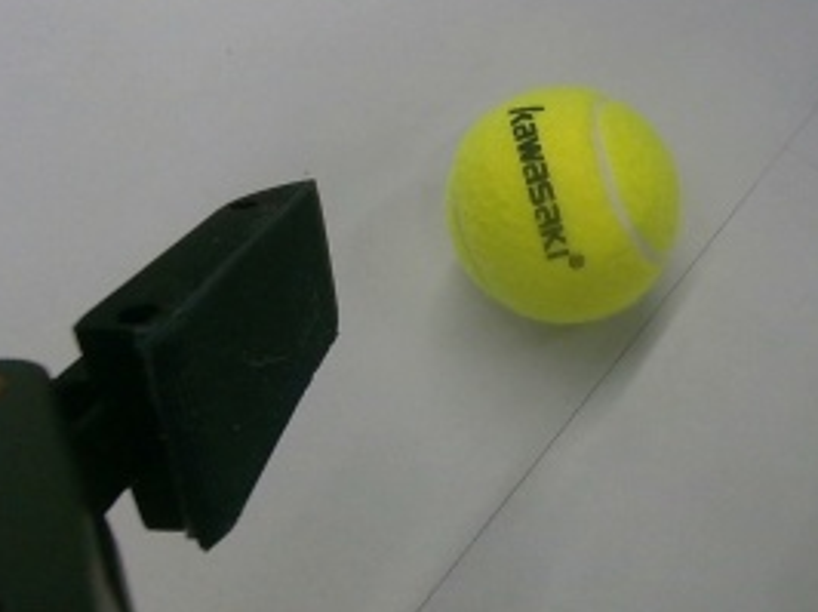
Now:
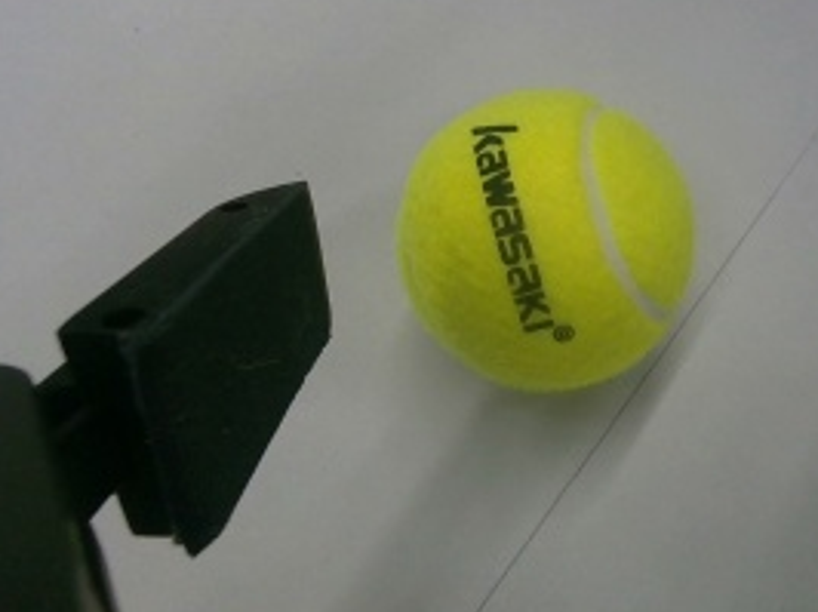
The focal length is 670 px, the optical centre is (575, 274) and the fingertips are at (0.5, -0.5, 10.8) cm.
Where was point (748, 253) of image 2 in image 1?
[729, 235]
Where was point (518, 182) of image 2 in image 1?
[544, 145]
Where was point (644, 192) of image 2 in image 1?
[640, 157]
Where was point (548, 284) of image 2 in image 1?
[566, 220]
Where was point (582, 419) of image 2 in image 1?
[588, 360]
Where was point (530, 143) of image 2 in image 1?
[553, 118]
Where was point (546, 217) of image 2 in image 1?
[565, 169]
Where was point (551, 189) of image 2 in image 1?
[570, 149]
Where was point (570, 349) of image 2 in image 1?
[581, 274]
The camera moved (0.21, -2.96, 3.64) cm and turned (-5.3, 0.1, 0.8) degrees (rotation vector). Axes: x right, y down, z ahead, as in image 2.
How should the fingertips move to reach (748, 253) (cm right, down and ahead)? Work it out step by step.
Match in image 1: (729, 235)
Lens distortion: small
Corrected for the turn = (729, 235) rotated by (5.3, -0.1, -0.8) degrees = (728, 170)
Parallax in y = 170 − 253 = -83 px
Pixels from centre = 170 − 274 = -104 px
Depth = (focal length × move down − pixels from centre × move ahead) / parallax = (670 × (-2.96) − (-104) × 3.64) / (-83) = (-1983.2 − (-378.56)) / (-83) = -1604.64 / (-83) = 19.3 cm
Right of the camera = (x − centre x) × depth / focal length = (748 − 575) × 19.3 / 670 = 5.0 cm
Down from the camera = (y − centre y) × depth / focal length = (253 − 274) × 19.3 / 670 = -0.6 cm
From the fingertips = (right, down, depth) − fingertips = (5.0, -0.6, 19.3) − (0.5, -0.5, 10.8) = (4.5, -0.1, 8.5) cm
If I closed now, would that point be between the fingertips? no
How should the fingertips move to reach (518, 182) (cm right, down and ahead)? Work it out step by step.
Match in image 1: (544, 145)
Lens distortion: small
Corrected for the turn = (544, 145) rotated by (5.3, -0.1, -0.8) degrees = (540, 80)
Parallax in y = 80 − 182 = -102 px
Pixels from centre = 80 − 274 = -194 px
Depth = (focal length × move down − pixels from centre × move ahead) / parallax = (670 × (-2.96) − (-194) × 3.64) / (-102) = (-1983.2 − (-706.16)) / (-102) = -1277.04 / (-102) = 12.5 cm
Right of the camera = (x − centre x) × depth / focal length = (518 − 575) × 12.5 / 670 = -1.1 cm
Down from the camera = (y − centre y) × depth / focal length = (182 − 274) × 12.5 / 670 = -1.7 cm
From the fingertips = (right, down, depth) − fingertips = (-1.1, -1.7, 12.5) − (0.5, -0.5, 10.8) = (-1.6, -1.2, 1.7) cm
If I closed now, would that point be between the fingertips? no
